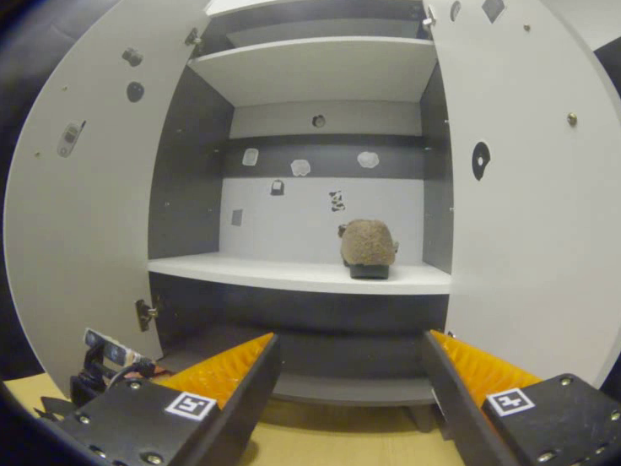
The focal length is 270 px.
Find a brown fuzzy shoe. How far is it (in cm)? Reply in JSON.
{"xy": [368, 246], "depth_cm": 35.5}
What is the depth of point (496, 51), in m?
0.168
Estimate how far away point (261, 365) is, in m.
0.108
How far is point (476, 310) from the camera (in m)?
0.242
